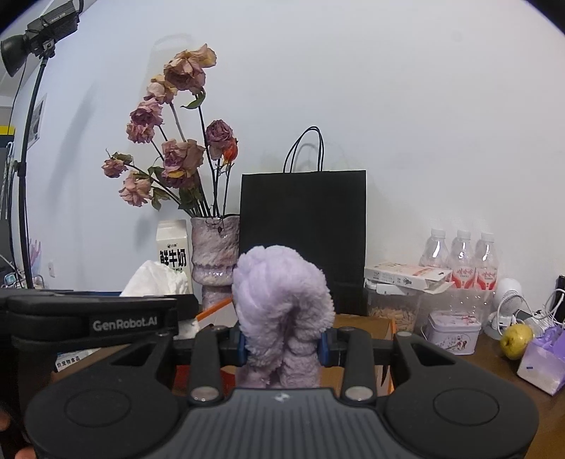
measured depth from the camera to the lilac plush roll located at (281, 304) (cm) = 9.7
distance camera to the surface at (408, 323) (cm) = 45.2
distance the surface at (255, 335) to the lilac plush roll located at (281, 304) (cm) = 1.7
